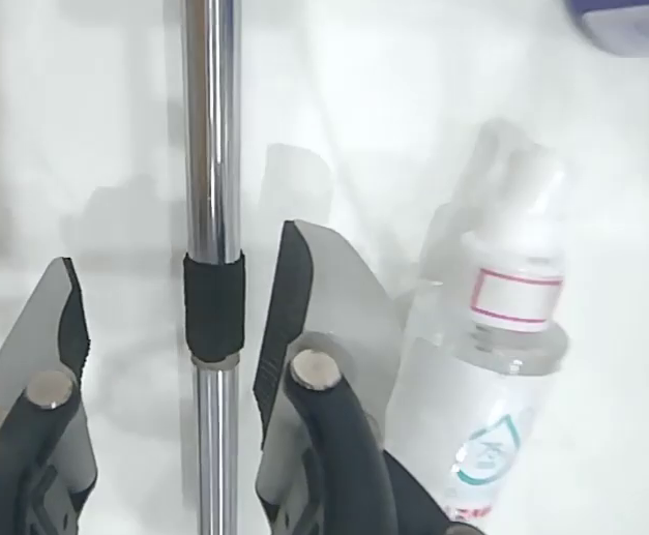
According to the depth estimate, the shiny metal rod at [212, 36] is 12.0 centimetres from the camera.
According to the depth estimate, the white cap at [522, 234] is 13.5 centimetres from the camera.
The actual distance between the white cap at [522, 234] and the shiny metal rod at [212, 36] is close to 9.1 centimetres.
